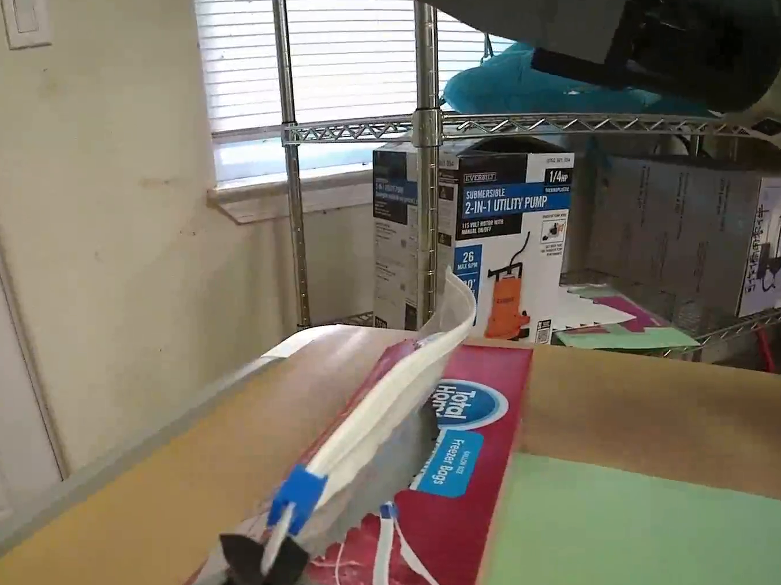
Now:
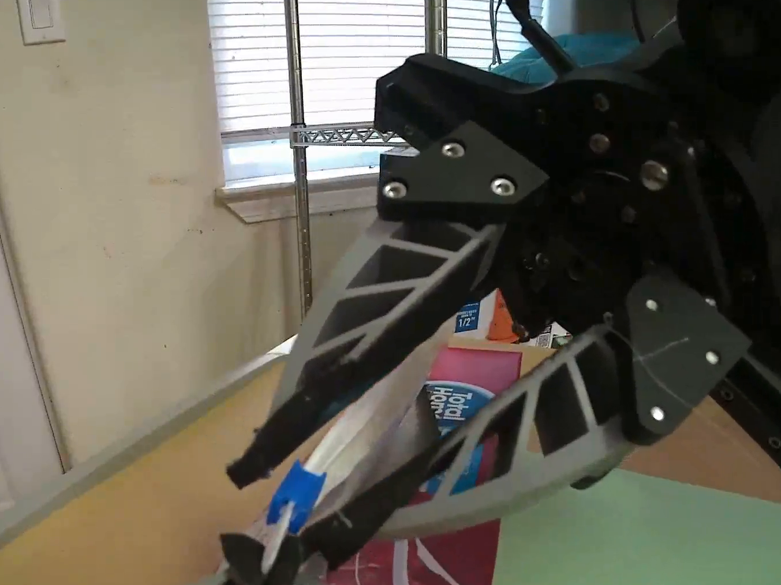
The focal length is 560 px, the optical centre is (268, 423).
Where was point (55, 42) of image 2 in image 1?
[41, 46]
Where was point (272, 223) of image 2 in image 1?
[265, 223]
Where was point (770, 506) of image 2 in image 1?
[779, 504]
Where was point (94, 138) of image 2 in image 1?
[83, 142]
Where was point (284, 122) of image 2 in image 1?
[275, 121]
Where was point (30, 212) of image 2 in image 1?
[20, 218]
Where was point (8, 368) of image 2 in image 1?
[3, 376]
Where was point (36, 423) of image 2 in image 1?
[33, 430]
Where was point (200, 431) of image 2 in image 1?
[192, 439]
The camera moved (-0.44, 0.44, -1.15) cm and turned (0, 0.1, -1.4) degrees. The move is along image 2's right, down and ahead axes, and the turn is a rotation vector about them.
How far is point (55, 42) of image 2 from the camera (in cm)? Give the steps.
Match in image 1: (41, 46)
Lens distortion: too large to triangulate
Depth ~ 85.2 cm
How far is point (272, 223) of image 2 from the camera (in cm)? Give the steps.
Match in image 1: (265, 223)
Lens distortion: small
Without the rotation = (265, 223) rotated by (0, -0.1, 1.4) degrees = (269, 223)
Shift in x = 269 - 272 = -3 px, too small to triangulate
Depth ~ 110.8 cm
